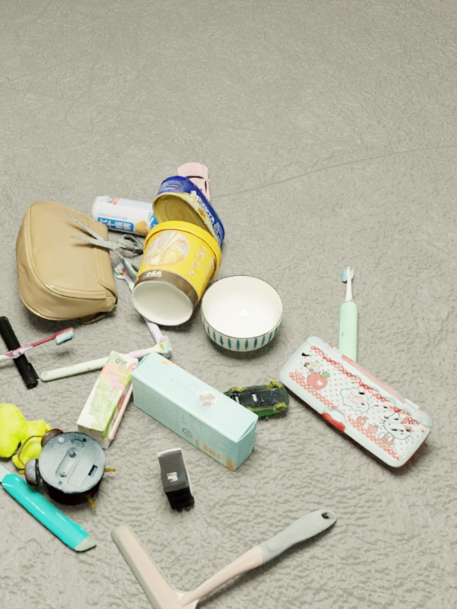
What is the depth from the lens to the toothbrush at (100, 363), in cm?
109.7
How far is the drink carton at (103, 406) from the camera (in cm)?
104.0
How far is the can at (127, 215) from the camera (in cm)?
126.7
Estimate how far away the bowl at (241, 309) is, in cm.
111.1
